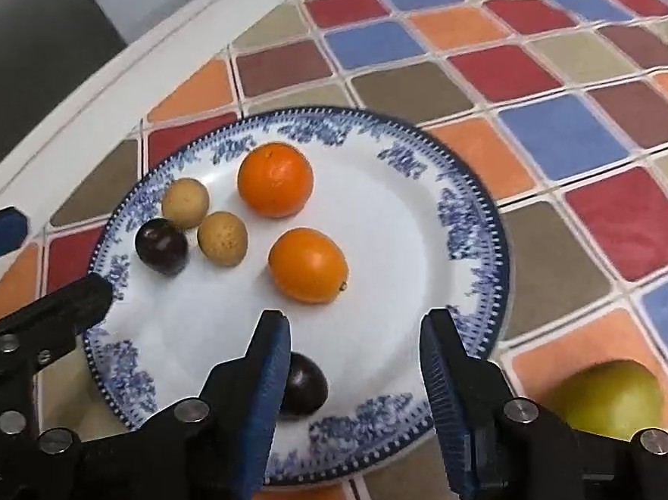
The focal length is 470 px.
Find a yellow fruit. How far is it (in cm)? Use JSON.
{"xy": [223, 232], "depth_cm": 22.1}
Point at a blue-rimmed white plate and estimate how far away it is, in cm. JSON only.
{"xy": [416, 228], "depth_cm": 23.5}
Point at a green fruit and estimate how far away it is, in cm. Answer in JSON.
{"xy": [614, 399], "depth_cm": 12.9}
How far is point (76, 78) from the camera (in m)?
0.66
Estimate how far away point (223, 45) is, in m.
0.39
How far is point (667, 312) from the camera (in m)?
0.19
